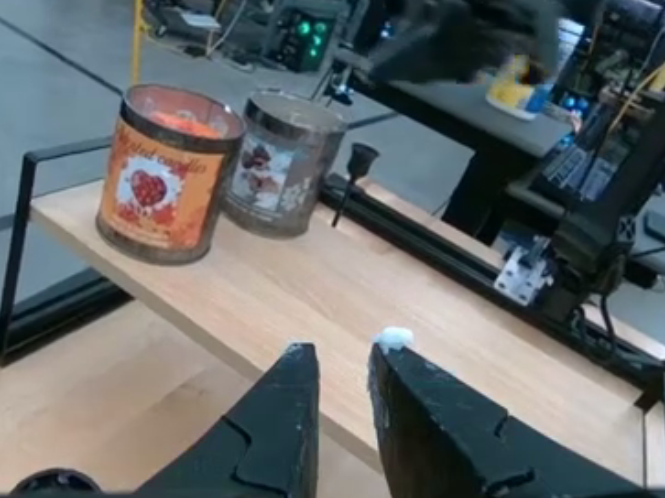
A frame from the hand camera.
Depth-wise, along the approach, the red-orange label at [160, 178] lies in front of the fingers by 238 millimetres.
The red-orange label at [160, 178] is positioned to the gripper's left.
